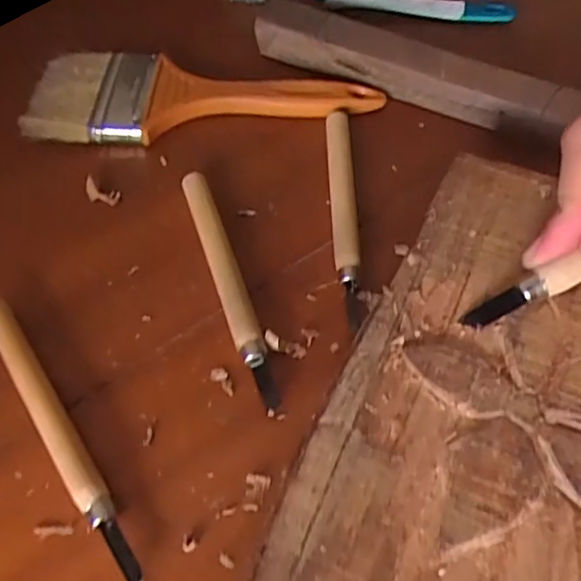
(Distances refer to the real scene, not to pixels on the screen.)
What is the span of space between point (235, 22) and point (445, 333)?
0.985ft

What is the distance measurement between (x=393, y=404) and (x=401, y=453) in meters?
0.02

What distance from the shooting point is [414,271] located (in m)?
0.21

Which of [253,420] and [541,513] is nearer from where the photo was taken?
[541,513]

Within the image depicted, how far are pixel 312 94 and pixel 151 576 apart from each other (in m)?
0.24

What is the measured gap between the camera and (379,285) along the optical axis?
252 mm

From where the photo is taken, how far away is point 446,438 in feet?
0.58

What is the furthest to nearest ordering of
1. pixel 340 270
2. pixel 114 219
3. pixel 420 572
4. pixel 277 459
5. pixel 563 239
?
pixel 114 219 → pixel 340 270 → pixel 277 459 → pixel 563 239 → pixel 420 572

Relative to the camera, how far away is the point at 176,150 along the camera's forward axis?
1.007 ft

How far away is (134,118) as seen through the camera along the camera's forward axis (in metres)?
0.31

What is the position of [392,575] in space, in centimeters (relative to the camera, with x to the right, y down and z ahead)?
(2.7, 7.6, 15.7)

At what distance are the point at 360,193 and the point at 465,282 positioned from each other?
0.310 ft

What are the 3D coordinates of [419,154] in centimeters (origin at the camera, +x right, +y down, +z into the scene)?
(6.8, -7.2, 30.8)

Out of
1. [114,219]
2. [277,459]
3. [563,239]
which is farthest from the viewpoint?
[114,219]

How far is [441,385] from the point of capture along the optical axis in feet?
0.61

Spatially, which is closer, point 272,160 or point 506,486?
point 506,486

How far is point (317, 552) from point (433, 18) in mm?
336

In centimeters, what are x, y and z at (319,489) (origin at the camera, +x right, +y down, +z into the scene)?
(0.8, 5.7, 16.9)

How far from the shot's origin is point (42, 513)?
0.673 feet

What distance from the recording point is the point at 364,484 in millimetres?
170

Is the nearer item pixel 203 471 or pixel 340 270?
pixel 203 471

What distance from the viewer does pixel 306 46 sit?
0.34 m

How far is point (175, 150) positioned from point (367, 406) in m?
0.18
